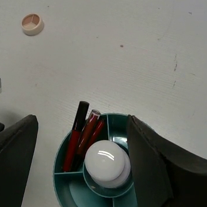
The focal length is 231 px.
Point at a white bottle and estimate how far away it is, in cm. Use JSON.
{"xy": [106, 163], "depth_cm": 19.6}
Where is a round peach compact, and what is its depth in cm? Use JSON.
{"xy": [32, 23], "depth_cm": 50.8}
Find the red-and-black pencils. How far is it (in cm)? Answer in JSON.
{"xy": [84, 134], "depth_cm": 30.7}
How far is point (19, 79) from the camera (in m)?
0.47
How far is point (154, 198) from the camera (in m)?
0.09
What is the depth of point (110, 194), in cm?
24.5
